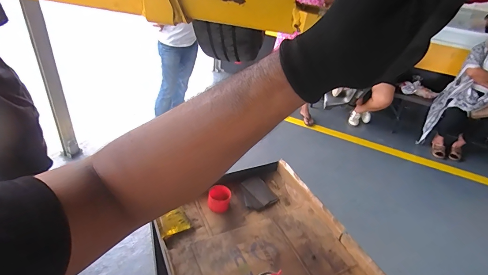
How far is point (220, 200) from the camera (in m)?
0.853
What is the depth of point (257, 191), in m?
0.923
